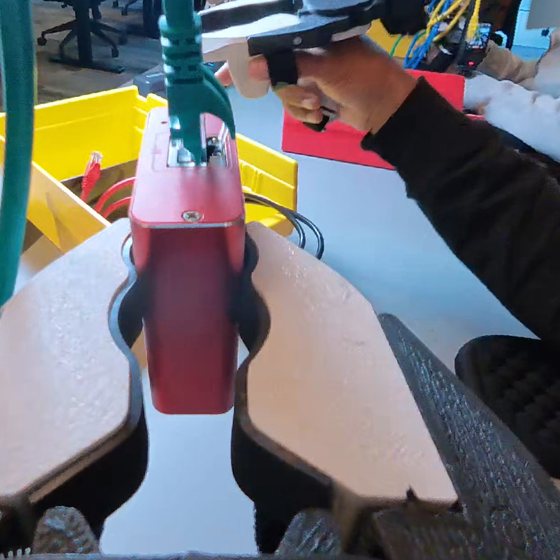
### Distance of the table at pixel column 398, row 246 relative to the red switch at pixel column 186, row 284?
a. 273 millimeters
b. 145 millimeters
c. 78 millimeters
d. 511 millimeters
d. 511 millimeters

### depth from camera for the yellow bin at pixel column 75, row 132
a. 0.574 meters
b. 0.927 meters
a. 0.574 meters

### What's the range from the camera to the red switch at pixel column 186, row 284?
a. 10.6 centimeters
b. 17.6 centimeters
a. 10.6 centimeters

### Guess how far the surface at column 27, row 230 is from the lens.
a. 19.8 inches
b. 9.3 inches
a. 19.8 inches

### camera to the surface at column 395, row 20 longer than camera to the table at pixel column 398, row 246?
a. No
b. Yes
a. No

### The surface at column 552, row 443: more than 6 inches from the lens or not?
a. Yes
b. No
a. Yes

